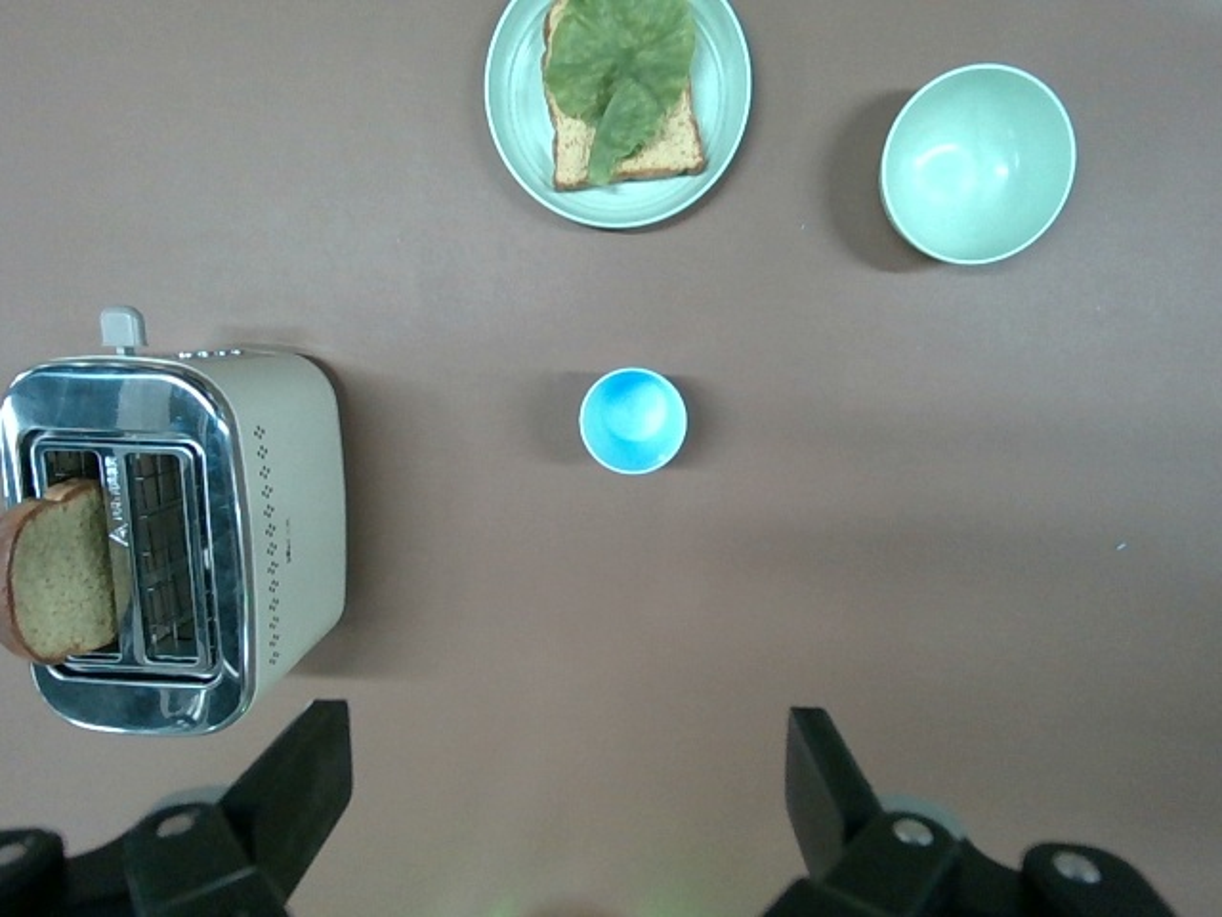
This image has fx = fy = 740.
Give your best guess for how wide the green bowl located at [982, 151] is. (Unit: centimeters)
roughly 13.5 cm

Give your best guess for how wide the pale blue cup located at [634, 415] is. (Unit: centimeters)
roughly 8.5 cm

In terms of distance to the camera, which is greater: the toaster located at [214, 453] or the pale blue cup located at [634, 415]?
The pale blue cup, by depth.

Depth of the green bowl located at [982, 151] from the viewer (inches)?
About 21.9 in from the camera.

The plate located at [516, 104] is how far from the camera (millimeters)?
Roughly 563 mm.

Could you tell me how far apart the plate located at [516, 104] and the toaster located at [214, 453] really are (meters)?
About 0.337 m.

